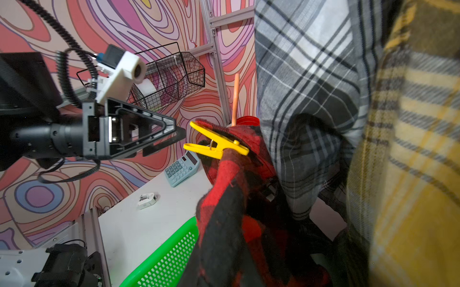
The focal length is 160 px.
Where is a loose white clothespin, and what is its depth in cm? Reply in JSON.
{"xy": [146, 200], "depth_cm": 56.6}
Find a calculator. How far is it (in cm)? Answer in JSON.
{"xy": [181, 168], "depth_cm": 66.7}
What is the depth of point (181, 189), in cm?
60.1
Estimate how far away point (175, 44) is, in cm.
66.4
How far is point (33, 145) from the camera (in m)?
0.207
